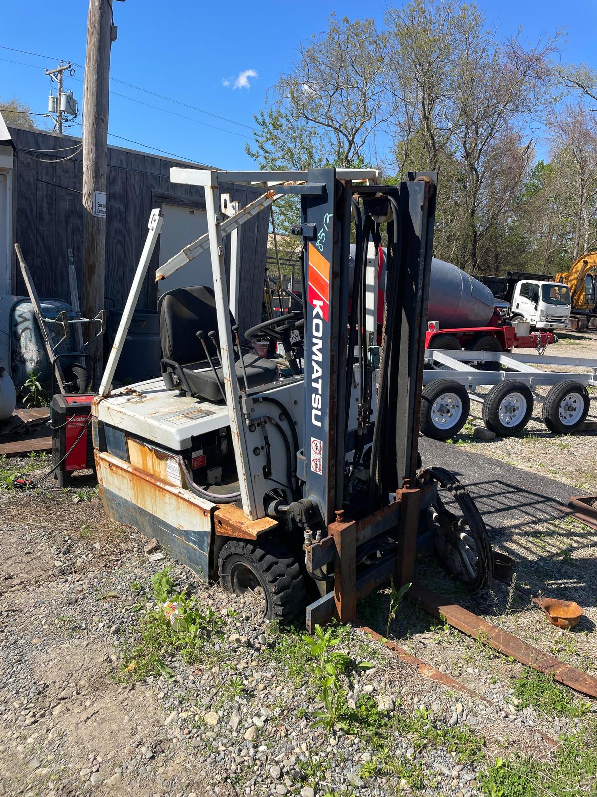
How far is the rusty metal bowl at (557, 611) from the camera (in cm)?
375.6
